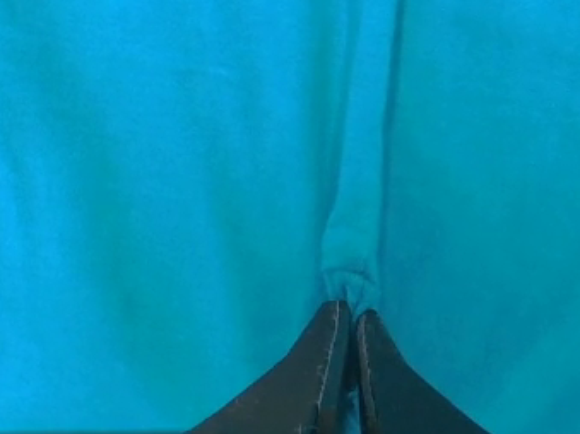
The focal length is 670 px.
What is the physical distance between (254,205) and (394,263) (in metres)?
0.03

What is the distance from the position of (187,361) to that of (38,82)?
72mm

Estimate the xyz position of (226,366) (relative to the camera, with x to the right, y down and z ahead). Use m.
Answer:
(-0.015, 0.036, 0.161)

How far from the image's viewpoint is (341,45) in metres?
0.14

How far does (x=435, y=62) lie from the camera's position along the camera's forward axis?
14.0cm

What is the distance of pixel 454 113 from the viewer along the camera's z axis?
0.14 m

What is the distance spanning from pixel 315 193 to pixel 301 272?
18 millimetres

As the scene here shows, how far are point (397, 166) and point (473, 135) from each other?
0.02 metres

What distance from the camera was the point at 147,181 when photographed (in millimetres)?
156

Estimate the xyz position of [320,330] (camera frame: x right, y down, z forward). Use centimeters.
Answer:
(0.6, 2.1, 12.2)

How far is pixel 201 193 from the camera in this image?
154mm

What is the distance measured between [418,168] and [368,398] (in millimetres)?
67

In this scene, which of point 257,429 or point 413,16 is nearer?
point 257,429

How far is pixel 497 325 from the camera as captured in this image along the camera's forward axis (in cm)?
14.8

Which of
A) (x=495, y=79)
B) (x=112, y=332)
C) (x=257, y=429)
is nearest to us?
(x=257, y=429)

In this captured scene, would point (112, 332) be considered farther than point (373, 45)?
Yes

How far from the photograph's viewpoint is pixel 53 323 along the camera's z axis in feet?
0.55

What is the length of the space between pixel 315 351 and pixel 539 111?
0.07 metres

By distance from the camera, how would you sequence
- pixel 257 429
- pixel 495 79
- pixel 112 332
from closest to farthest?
pixel 257 429, pixel 495 79, pixel 112 332

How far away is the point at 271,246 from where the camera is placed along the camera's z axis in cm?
15.4

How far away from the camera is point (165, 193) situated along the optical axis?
156 millimetres

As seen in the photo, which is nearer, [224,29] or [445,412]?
[445,412]

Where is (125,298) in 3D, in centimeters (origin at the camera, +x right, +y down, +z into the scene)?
(-3.8, 1.9, 16.2)
